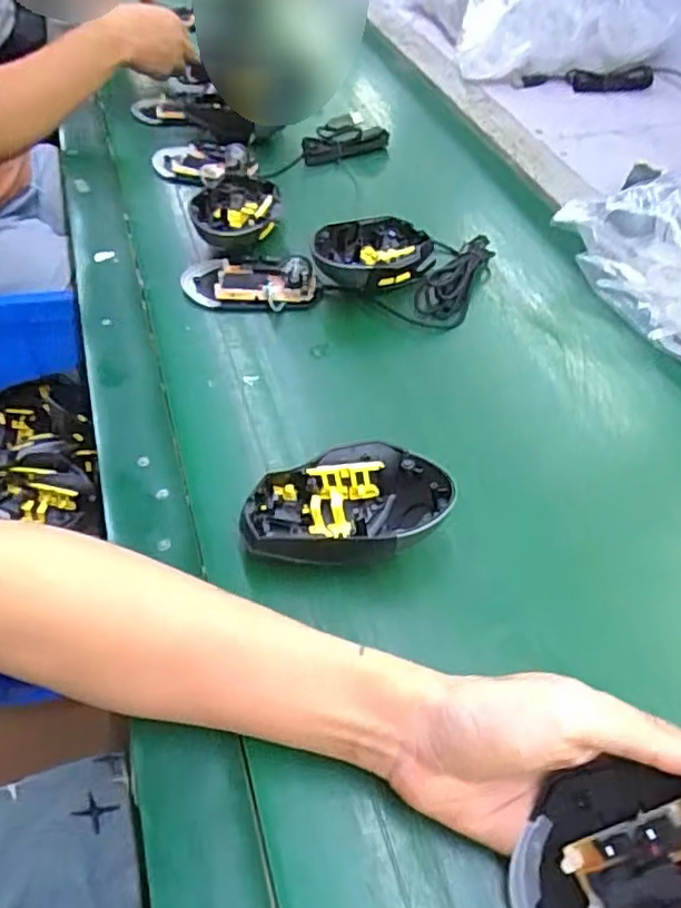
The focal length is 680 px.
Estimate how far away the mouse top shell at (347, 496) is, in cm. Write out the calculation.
Edge pixels: (240, 534), (454, 481)
Actual size: about 12.8 cm
Size in the image = sqrt((454 - 240)^2 + (534 - 481)^2) = 220 px
Distance from the camera = focal length * actual size / size in the image = 680 * 12.8 / 220 = 39.6 cm
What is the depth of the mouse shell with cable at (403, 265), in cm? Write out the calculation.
Edge pixels: (315, 235), (488, 273)
Actual size: about 14.7 cm
Size in the image = sqrt((488 - 315)^2 + (273 - 235)^2) = 177 px
Distance from the camera = focal length * actual size / size in the image = 680 * 14.7 / 177 = 56.5 cm
